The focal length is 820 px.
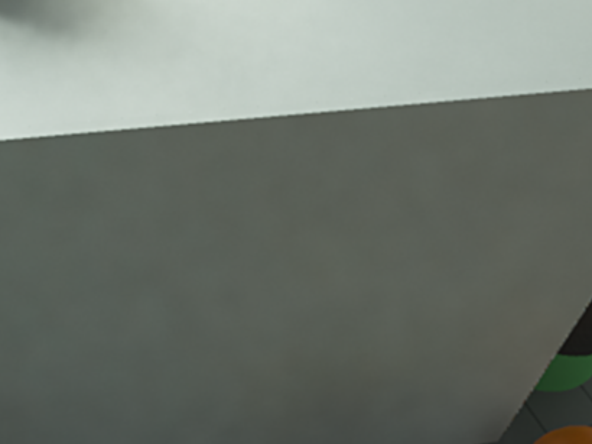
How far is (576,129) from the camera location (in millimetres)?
250

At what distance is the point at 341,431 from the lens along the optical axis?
0.398 metres

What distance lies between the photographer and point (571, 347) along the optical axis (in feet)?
1.419

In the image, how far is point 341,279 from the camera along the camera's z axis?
29.1cm

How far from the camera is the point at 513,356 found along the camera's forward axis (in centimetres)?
36.9

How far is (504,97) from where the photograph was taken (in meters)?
0.232

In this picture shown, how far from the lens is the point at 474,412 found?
41.2 centimetres

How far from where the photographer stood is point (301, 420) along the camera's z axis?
1.243 ft
